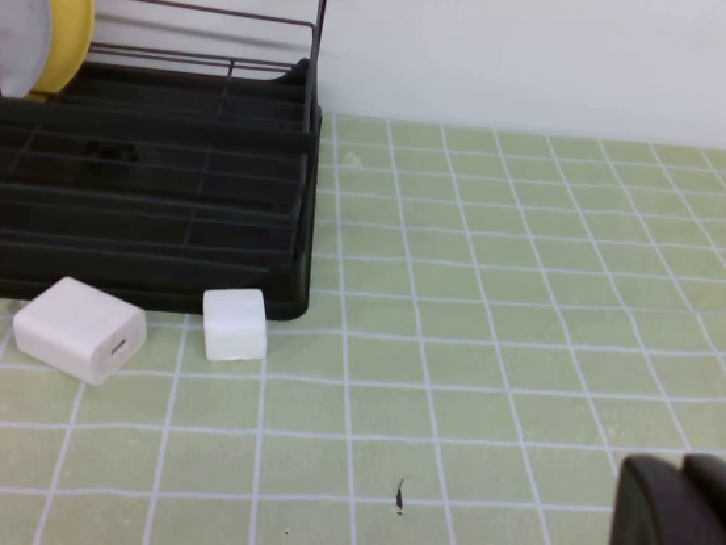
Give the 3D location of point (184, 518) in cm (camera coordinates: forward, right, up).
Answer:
(37.3, -8.4, -11.6)

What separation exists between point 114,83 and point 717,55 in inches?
19.69

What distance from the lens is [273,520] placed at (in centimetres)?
37.9

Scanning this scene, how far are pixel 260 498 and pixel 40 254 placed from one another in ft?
0.65

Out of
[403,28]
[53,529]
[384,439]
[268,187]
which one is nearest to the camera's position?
[53,529]

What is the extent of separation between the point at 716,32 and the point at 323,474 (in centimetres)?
51.9

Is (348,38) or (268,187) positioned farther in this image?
(348,38)

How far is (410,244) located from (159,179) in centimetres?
17.5

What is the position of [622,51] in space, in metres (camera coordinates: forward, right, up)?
(0.687, 0.220, 0.186)

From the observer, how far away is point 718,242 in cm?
60.7

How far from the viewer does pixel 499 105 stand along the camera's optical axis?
0.71m

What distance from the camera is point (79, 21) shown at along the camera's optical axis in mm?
572

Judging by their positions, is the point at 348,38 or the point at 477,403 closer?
the point at 477,403

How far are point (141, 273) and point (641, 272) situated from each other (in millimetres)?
340

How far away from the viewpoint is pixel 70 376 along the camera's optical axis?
0.42m

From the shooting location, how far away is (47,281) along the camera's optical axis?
0.46 metres

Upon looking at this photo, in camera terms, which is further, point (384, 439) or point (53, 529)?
point (384, 439)

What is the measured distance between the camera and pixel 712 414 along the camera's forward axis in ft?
1.56

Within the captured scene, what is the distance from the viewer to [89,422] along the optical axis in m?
0.40

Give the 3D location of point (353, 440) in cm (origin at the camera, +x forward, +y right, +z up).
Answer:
(42.0, -0.5, -8.9)

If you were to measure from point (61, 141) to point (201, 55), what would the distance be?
16.1 cm

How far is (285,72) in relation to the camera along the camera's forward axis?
675mm

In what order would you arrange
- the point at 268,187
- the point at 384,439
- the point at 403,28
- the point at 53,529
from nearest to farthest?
the point at 53,529, the point at 384,439, the point at 268,187, the point at 403,28
